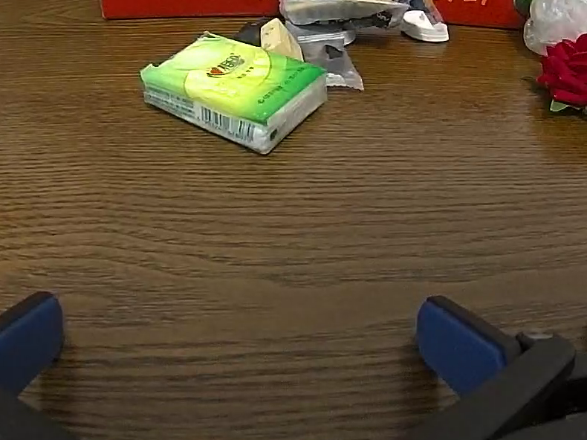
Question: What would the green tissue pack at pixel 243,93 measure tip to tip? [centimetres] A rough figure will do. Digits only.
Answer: 7

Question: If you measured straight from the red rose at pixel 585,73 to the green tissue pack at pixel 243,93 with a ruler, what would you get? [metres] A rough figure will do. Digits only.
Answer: 0.17

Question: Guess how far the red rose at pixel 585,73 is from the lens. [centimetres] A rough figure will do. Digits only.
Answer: 24

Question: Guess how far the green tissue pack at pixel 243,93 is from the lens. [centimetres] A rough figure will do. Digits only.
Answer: 22

